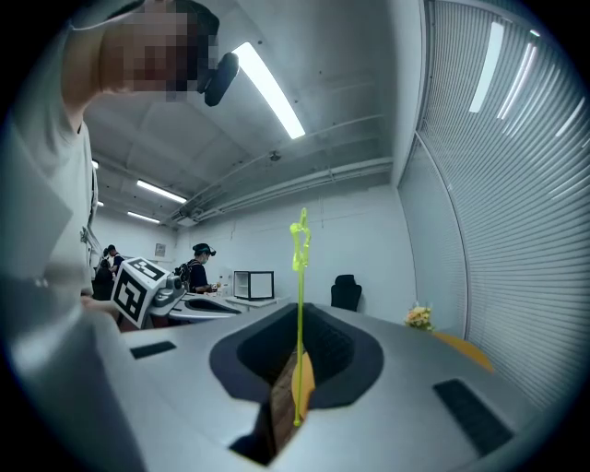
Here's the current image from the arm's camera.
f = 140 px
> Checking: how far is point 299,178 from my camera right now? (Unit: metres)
2.31
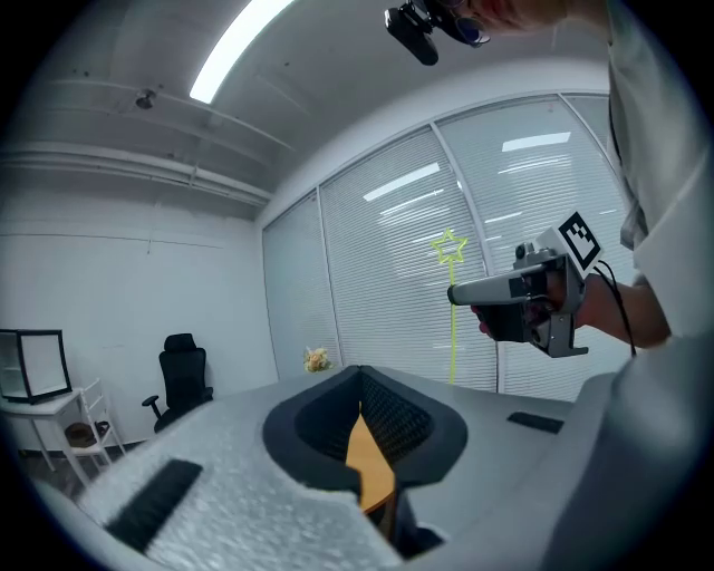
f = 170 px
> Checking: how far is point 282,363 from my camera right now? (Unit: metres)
1.80
